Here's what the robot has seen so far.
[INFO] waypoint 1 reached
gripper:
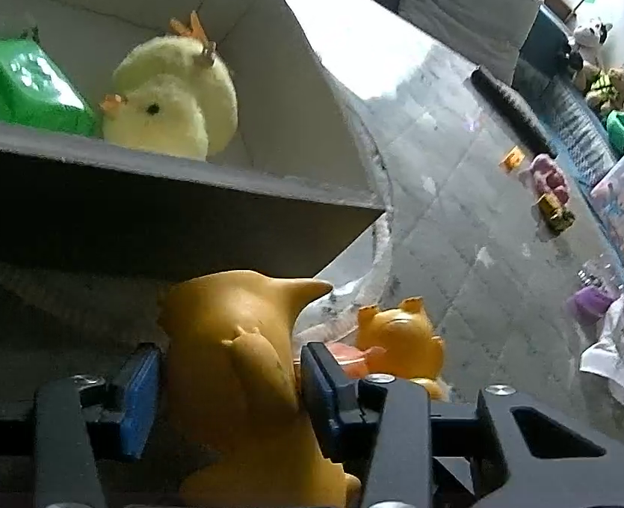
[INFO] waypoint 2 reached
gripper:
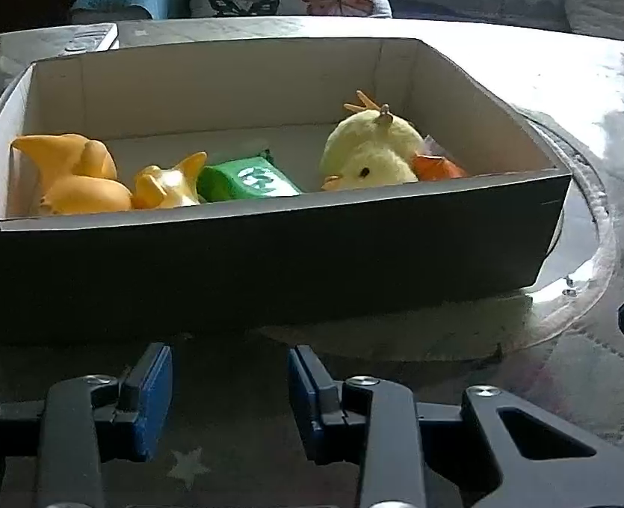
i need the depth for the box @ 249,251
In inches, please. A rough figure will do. 9 inches
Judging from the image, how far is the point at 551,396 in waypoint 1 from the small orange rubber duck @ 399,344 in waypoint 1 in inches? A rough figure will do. 8 inches
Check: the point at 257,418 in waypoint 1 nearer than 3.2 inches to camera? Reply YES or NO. NO
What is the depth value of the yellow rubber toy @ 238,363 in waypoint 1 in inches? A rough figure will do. 6 inches
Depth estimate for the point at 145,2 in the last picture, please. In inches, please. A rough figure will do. 47 inches
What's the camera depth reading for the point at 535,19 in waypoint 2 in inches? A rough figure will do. 71 inches
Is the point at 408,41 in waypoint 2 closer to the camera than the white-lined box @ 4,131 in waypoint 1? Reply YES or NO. NO
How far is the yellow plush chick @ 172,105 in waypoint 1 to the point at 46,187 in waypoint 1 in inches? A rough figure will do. 3 inches
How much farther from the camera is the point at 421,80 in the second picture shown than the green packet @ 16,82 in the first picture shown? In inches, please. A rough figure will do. 8 inches
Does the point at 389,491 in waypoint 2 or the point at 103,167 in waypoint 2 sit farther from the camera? the point at 103,167 in waypoint 2
